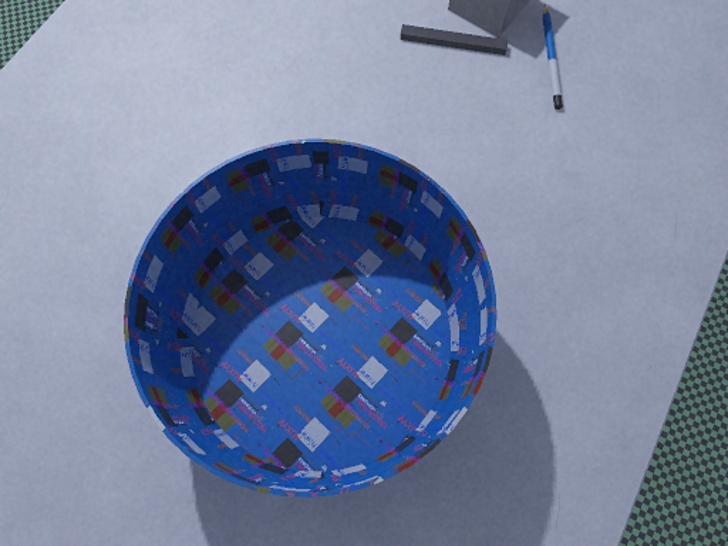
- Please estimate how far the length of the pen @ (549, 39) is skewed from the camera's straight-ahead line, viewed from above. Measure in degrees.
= 0
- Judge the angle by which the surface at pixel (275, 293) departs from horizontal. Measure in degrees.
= 0
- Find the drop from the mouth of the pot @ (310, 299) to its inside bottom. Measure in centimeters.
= 9.0
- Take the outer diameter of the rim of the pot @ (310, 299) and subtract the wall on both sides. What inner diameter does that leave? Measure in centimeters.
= 21.8
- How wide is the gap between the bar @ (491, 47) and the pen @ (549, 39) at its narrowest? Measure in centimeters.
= 3.5
